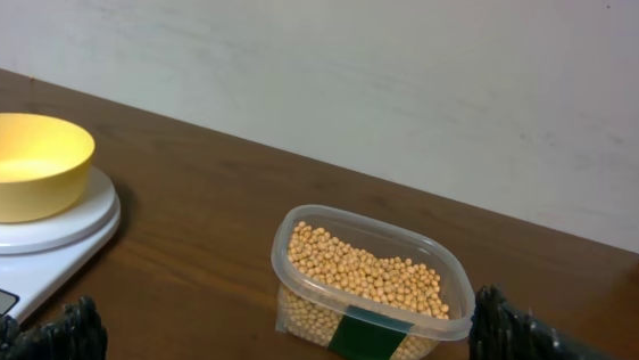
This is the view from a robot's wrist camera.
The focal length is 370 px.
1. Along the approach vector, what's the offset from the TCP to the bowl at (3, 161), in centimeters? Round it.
24cm
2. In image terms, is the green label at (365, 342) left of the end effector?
no
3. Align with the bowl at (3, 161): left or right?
left
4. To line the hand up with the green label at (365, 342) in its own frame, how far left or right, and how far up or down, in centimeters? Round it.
6cm right / 14cm down
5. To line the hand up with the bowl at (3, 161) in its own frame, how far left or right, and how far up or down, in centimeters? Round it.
25cm left / 3cm down
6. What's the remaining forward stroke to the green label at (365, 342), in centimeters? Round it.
14cm
